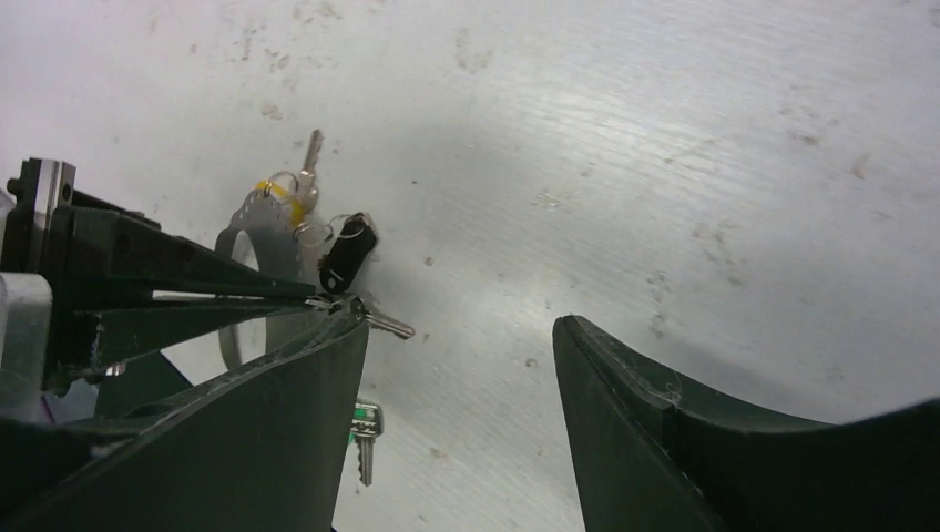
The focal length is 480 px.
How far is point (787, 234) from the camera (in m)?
0.187
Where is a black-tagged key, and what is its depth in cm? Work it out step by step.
Pixel: (357, 238)
Edges: (327, 291), (369, 218)
Size in the image = sqrt((369 - 327)^2 + (291 - 218)^2) = 84 px
Actual size ≈ 5.1 cm
Depth = focal length * actual size / size in the image = 480 * 5.1 / 84 = 29.1 cm
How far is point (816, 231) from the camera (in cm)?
18.3
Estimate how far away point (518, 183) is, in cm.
24.0
